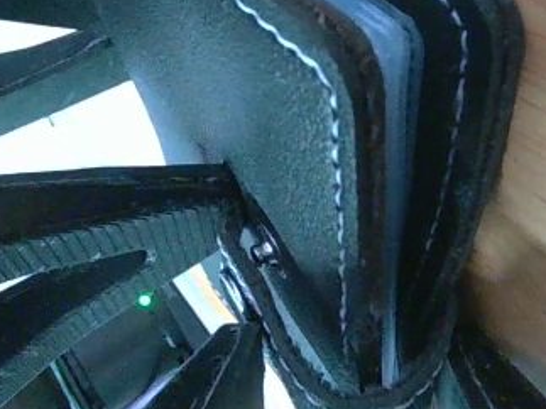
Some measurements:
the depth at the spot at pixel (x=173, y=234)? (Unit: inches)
3.9 inches

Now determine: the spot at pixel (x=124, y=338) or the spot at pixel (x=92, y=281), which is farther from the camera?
the spot at pixel (x=124, y=338)

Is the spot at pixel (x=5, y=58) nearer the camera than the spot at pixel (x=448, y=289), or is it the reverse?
the spot at pixel (x=448, y=289)

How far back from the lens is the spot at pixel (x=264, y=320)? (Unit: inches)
3.8 inches

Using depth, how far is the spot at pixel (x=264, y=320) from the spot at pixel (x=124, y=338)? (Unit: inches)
13.4 inches

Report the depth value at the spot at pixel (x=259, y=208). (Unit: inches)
3.7 inches

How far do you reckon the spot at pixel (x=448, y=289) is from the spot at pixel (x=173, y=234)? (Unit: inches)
1.6 inches

